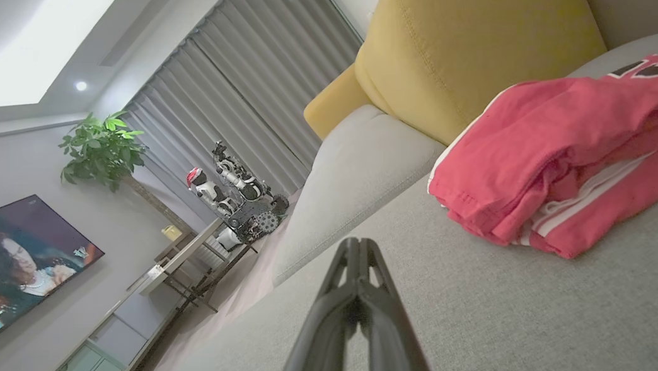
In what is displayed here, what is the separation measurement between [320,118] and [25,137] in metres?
2.732

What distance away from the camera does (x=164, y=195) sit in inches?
160.68

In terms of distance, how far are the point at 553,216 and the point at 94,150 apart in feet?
12.533

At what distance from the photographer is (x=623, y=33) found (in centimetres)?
50.9

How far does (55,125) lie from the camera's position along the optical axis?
3.404m

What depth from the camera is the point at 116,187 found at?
347.8 centimetres

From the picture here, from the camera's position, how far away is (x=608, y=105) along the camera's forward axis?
0.201 meters

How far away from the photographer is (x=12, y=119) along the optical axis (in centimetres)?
306.7

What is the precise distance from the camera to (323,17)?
3578 mm

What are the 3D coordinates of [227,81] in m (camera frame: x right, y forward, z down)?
(-1.150, 3.833, -1.179)

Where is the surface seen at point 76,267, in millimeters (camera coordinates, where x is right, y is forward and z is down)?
(-2004, 2528, 650)

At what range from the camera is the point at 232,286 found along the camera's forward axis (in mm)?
2470

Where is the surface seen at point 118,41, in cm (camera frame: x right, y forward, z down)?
(-210.9, 342.4, -144.2)

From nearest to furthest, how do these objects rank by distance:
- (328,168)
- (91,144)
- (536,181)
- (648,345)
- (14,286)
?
(648,345) → (536,181) → (328,168) → (14,286) → (91,144)

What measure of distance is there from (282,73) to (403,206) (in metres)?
3.621

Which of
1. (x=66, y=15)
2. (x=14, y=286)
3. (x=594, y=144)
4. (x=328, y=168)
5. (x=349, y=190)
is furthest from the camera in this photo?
(x=66, y=15)

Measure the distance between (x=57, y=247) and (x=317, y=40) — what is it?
10.187 ft

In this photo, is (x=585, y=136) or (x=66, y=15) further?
(x=66, y=15)

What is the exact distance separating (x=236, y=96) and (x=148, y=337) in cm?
269.8

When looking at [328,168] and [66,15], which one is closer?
[328,168]

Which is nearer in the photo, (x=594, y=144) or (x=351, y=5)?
(x=594, y=144)

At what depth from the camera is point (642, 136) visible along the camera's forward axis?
0.199 m

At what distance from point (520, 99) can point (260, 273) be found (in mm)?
2171
